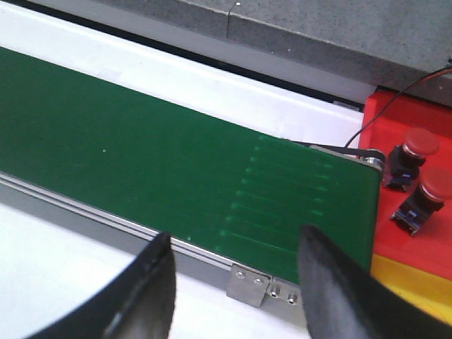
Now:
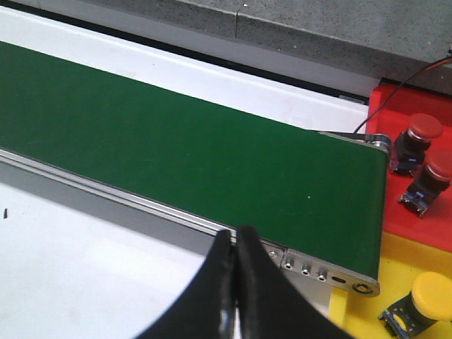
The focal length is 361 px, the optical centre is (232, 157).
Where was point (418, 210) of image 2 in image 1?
[410, 229]
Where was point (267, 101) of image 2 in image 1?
[258, 105]
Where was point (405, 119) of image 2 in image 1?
[401, 129]
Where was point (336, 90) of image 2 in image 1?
[330, 95]
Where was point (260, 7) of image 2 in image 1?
[253, 6]
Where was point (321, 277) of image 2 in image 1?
hidden
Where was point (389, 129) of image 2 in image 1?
[384, 139]
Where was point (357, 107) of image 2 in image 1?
[351, 115]
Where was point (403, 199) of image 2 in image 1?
[394, 216]
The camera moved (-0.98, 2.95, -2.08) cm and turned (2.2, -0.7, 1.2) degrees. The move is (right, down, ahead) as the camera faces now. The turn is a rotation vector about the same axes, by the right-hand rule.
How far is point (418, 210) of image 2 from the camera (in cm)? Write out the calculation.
Same point in image 1: (410, 229)
Lens distortion: small
Corrected for the turn = (410, 229) rotated by (-2.2, 0.7, -1.2) degrees = (419, 240)
Shift in y = 240 − 210 = 30 px
Pixels from centre = 240 − 157 = 83 px
Depth = (focal length × move down − pixels from centre × move ahead) ÷ shift = (361 × 2.95 − 83 × (-2.08)) ÷ 30 = (1064.95 − (-172.64)) ÷ 30 = 1237.59 ÷ 30 = 41.3 cm
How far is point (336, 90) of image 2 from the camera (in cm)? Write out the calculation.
Same point in image 1: (330, 95)
Lens distortion: small
Corrected for the turn = (330, 95) rotated by (-2.2, 0.7, -1.2) degrees = (333, 107)
Shift in y = 107 − 90 = 17 px
Pixels from centre = 107 − 157 = -50 px
Depth = (focal length × move down − pixels from centre × move ahead) ÷ shift = (361 × 2.95 − (-50) × (-2.08)) ÷ 17 = (1064.95 − 104) ÷ 17 = 960.95 ÷ 17 = 56.5 cm
